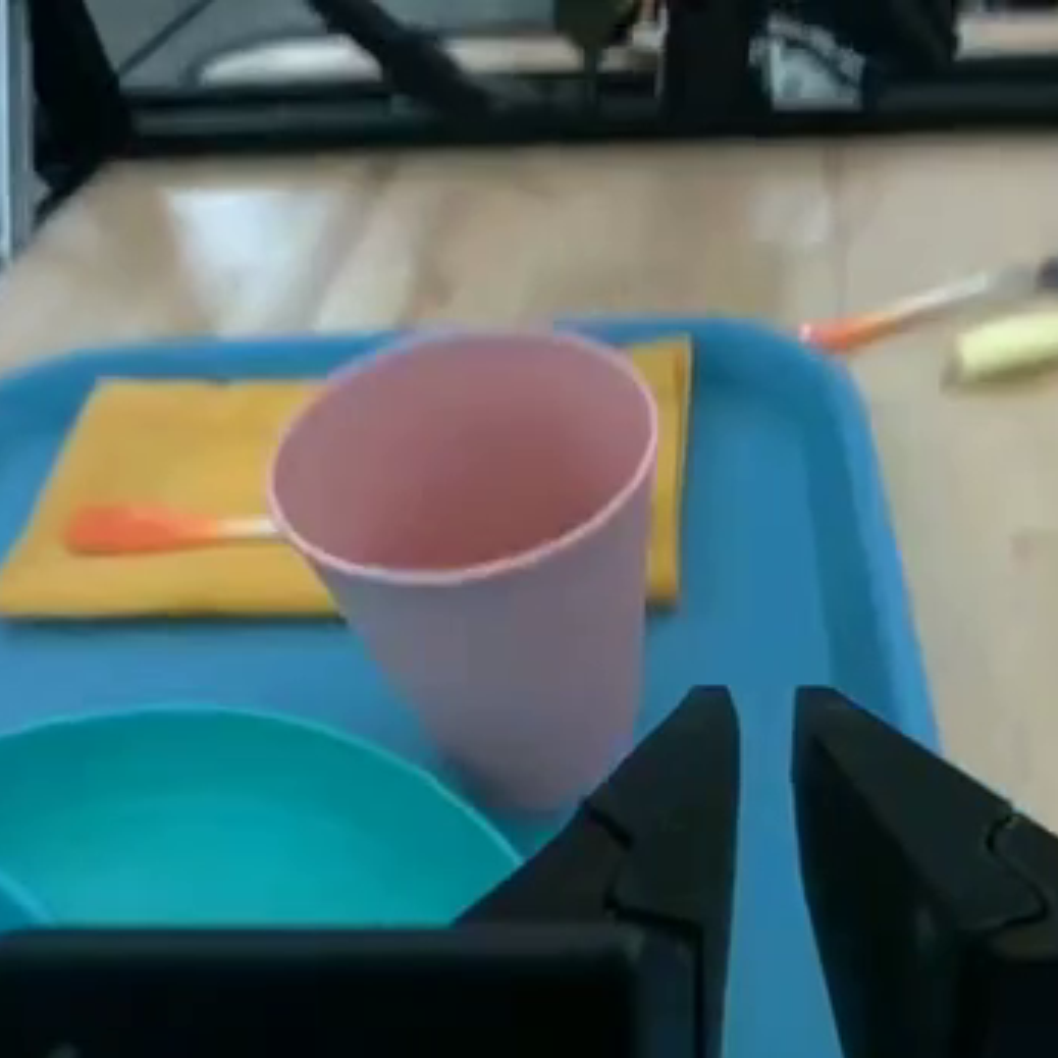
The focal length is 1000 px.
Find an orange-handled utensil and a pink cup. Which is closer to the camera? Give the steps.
Orange-handled utensil: pixel (111, 530), depth ≈ 34.1 cm
Pink cup: pixel (469, 444), depth ≈ 24.6 cm
Comparison: 24.6 < 34.1
Closer to the camera: pink cup
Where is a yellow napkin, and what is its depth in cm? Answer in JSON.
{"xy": [172, 444], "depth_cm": 37.0}
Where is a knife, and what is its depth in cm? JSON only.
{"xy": [1041, 337], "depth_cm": 39.5}
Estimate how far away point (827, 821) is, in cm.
8.7
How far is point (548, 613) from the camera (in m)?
0.202
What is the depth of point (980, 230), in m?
0.477
